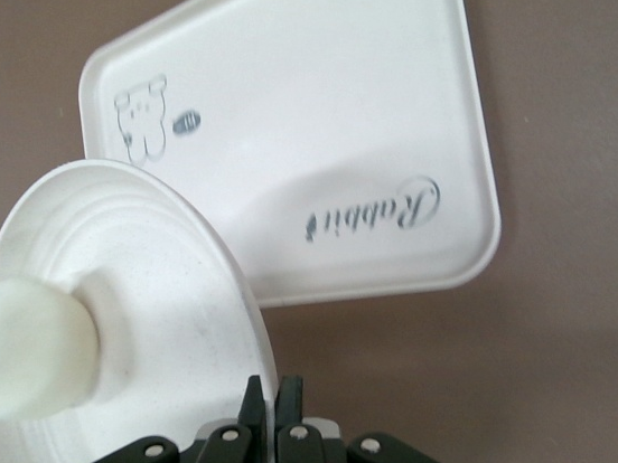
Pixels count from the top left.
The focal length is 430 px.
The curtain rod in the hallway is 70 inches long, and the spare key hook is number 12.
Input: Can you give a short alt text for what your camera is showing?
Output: A black gripper at the rim of a round white dish, beside a white tray on a brown surface.
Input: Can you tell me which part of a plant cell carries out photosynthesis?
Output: Photosynthesis takes place in the chloroplasts.
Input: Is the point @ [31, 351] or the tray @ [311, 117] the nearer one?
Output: the point @ [31, 351]
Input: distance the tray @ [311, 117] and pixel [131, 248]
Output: 14 cm
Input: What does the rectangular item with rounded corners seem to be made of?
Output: It seems to be made of smooth plastic.
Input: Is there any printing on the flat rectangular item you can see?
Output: Yes, there is.
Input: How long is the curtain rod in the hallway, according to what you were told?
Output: The curtain rod is 70 inches long.
